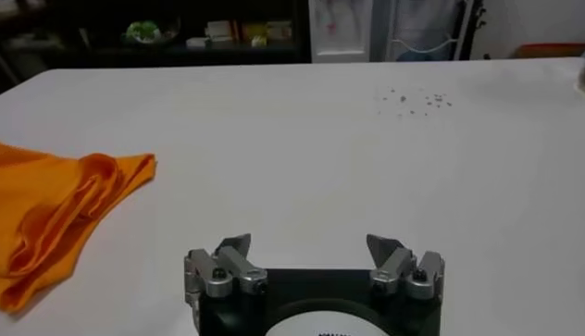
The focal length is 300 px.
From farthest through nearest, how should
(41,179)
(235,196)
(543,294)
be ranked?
(41,179) → (235,196) → (543,294)

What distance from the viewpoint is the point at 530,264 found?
260mm

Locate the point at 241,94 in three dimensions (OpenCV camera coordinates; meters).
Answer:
(-0.095, -0.135, 0.562)

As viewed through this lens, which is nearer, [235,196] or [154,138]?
[235,196]

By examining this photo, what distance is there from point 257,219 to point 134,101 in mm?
417

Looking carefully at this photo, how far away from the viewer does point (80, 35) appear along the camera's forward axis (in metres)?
2.020

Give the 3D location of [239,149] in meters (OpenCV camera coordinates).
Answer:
(-0.076, -0.026, 0.432)

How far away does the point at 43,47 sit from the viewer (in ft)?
6.882

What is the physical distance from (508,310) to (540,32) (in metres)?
2.010

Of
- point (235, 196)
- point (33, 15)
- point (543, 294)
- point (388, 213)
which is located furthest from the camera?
point (33, 15)

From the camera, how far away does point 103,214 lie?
359 mm

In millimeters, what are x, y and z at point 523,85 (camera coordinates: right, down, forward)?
(378, -135, 489)

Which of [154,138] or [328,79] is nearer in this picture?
[154,138]

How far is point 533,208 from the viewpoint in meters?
0.305

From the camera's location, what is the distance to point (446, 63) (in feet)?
1.895

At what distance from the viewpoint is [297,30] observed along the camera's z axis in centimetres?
171.3

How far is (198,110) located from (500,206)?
0.464 metres

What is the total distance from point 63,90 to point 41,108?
7.4cm

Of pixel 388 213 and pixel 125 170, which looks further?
pixel 125 170

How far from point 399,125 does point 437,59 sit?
1371mm

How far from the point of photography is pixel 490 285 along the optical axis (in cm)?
25.0

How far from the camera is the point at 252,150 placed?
16.88 inches

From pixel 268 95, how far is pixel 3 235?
0.402 meters
